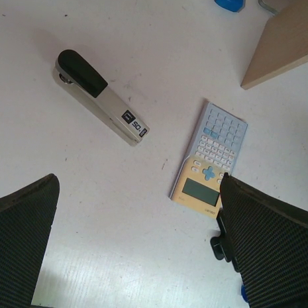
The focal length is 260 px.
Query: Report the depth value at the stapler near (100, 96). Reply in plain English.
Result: The range from the camera to the stapler near (100, 96) is 320 mm.
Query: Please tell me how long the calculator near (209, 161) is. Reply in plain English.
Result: At its longest, the calculator near (209, 161) measures roughly 158 mm.
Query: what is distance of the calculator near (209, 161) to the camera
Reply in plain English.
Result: The distance from the camera to the calculator near (209, 161) is 389 mm.
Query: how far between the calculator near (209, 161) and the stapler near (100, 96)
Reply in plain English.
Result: The vector from the calculator near (209, 161) to the stapler near (100, 96) has a length of 185 mm.
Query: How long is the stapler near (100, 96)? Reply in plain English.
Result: The longest side of the stapler near (100, 96) is approximately 142 mm.
